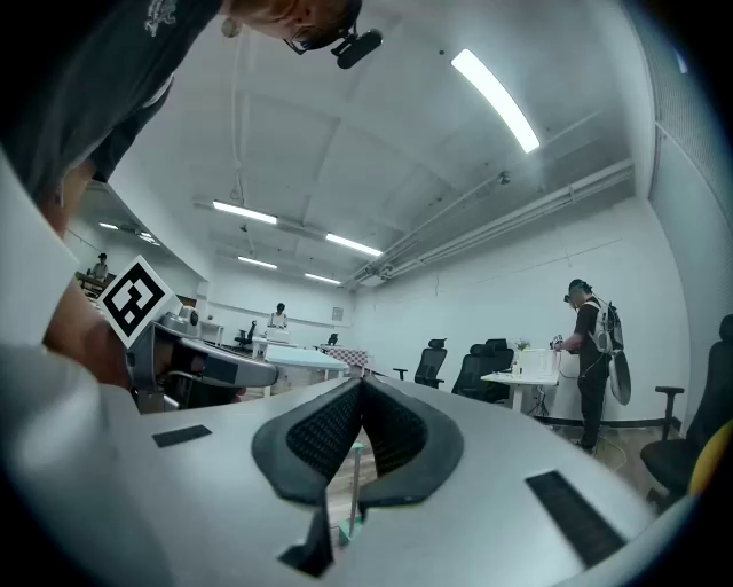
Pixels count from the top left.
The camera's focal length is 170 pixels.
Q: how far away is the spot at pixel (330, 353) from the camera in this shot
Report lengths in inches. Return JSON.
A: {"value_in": 147.3}
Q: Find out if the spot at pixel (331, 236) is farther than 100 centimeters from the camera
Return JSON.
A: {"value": true}
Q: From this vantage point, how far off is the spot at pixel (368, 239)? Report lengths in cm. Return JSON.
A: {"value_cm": 435.3}
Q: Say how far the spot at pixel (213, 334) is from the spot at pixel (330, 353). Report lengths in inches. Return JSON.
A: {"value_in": 164.4}
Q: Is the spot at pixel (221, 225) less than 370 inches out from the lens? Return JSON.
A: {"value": true}
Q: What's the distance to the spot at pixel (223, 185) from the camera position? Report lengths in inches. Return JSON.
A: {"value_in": 103.5}
